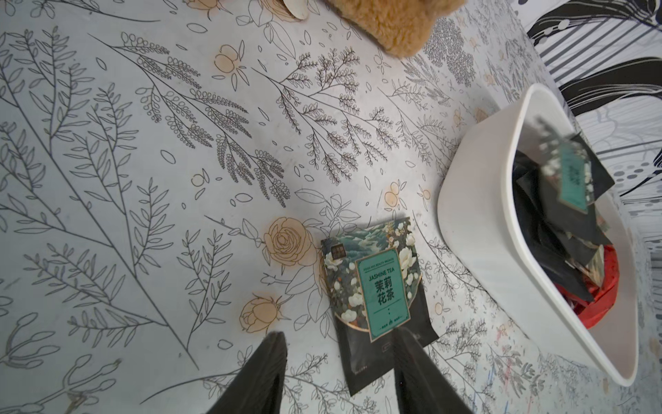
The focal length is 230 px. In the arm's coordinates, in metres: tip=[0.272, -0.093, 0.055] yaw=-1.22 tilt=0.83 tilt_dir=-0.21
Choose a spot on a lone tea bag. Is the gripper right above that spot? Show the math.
Lone tea bag: pixel (373, 286)
Where the gripper would land: (295, 317)
Gap right in the image ~ 0.052 m
Gap up in the image ~ 0.014 m
Image right, in the arm's axes = (cos(yaw), sin(yaw)) = (cos(-1.22), sin(-1.22)) = (0.344, -0.939)
Image up, in the arm's axes = (-sin(yaw), cos(yaw)) = (0.939, 0.344)
Move = gap right * image right + gap up * image up = 0.052 * (0.344, -0.939) + 0.014 * (0.939, 0.344) = (0.031, -0.044) m
Goal = tip + move = (0.272, -0.093) + (0.031, -0.044) = (0.303, -0.137) m
Length of the move = sqrt(0.031**2 + (-0.044)**2) = 0.054 m
Lined up (within 0.02 m)? 0.054 >= 0.02, so no
